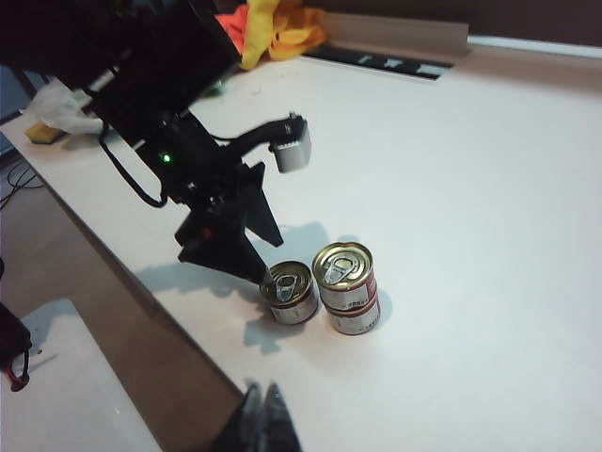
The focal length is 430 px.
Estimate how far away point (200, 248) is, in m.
0.343
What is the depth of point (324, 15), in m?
0.945
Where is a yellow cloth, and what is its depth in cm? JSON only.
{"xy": [283, 27], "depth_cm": 96.9}
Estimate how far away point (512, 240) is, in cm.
44.1
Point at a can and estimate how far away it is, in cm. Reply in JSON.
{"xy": [292, 297], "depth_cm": 40.5}
